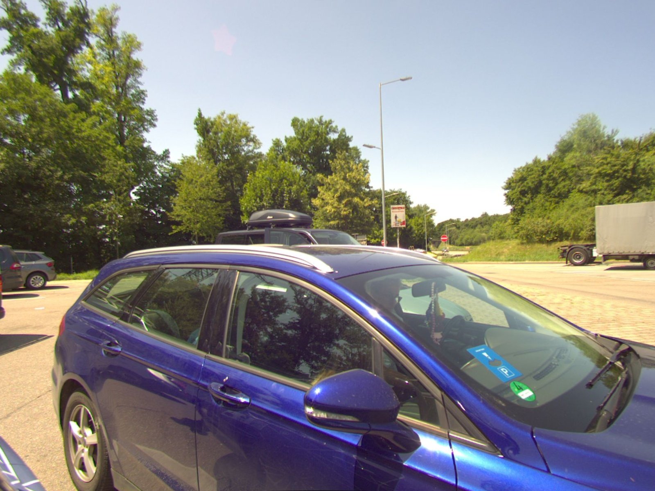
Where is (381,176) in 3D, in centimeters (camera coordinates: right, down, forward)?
(360, -449, 2721)

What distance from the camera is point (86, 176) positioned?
1082 inches

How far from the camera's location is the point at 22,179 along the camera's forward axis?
24140mm

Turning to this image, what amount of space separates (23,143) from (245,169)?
25.3 meters

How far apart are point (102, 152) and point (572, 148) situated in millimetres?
49211

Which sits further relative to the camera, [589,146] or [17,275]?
[589,146]

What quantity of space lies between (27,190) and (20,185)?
58 centimetres

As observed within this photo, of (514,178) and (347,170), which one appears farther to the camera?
(514,178)

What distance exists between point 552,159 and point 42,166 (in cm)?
5147

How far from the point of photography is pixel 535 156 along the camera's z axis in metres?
48.4

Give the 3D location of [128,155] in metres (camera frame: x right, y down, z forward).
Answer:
(-17.42, -7.64, 35.49)

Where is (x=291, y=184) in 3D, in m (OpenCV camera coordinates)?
(-3.11, -5.16, 35.45)

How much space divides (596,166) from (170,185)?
133 ft

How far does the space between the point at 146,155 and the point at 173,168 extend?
1115 centimetres

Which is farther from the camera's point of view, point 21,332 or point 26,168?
point 26,168

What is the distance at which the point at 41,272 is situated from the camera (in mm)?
15902

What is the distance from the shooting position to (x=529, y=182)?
153ft

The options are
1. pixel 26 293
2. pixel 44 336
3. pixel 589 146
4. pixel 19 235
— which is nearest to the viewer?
pixel 44 336

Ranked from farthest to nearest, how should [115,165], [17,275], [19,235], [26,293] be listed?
[115,165], [19,235], [26,293], [17,275]

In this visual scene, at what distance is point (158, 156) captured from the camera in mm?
43218

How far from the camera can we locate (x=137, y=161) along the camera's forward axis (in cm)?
3541

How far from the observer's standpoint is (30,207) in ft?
80.9

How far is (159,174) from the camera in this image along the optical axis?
4242 cm
